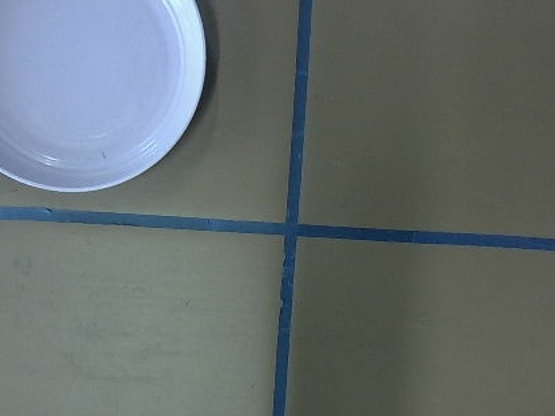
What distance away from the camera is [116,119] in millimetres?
480

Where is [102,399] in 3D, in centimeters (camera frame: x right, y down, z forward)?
(-14.2, 15.5, 49.5)

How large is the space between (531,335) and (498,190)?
123mm

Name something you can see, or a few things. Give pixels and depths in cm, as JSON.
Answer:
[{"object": "lavender plate", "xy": [67, 51], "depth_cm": 47.7}]

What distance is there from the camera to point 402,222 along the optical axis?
19.31 inches

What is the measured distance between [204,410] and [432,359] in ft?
0.626

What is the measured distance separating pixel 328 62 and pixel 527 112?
0.162m

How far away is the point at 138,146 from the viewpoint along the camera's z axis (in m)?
0.476

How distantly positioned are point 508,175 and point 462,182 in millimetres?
38

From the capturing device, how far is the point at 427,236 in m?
0.491

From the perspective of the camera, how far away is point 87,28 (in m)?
0.476

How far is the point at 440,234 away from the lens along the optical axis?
491mm

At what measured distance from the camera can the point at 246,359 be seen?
495 millimetres

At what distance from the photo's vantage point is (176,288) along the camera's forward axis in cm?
49.1

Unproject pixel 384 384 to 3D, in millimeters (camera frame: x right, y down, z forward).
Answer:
(88, 145, 497)
